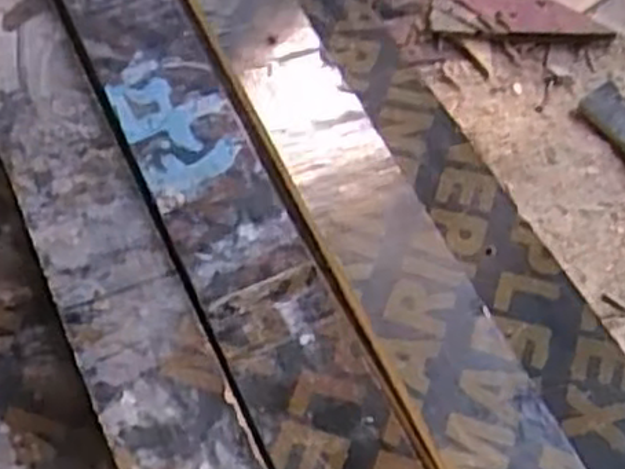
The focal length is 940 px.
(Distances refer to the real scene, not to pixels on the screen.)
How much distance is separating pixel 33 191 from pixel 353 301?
0.186 meters

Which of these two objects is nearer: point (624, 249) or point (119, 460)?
point (119, 460)

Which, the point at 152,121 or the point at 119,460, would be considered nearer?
the point at 119,460

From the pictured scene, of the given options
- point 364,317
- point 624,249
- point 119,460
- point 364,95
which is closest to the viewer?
point 119,460

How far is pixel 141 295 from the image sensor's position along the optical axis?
488 mm

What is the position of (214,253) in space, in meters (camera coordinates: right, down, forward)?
(-0.051, 0.010, 0.495)

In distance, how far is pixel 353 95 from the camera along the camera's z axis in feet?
1.872

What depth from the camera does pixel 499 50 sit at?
2.623ft

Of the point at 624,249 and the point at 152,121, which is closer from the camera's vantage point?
the point at 152,121

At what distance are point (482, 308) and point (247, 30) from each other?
0.232 metres

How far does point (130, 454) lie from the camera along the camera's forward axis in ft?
1.462

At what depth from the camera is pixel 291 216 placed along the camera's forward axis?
0.511 metres

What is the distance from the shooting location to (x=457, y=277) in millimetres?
504

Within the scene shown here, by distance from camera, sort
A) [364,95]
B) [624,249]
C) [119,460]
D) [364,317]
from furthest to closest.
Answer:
1. [624,249]
2. [364,95]
3. [364,317]
4. [119,460]

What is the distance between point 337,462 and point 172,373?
9.3 cm

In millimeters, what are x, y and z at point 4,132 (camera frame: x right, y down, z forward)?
(-176, -58, 547)

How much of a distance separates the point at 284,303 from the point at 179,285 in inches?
2.18

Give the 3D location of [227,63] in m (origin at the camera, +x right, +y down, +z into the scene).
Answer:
(-0.051, -0.103, 0.571)

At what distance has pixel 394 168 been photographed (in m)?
0.540

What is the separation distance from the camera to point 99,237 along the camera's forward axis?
50.6 centimetres

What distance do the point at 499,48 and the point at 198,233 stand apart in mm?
402

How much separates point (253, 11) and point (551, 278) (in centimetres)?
25.2

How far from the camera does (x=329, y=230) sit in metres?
0.517
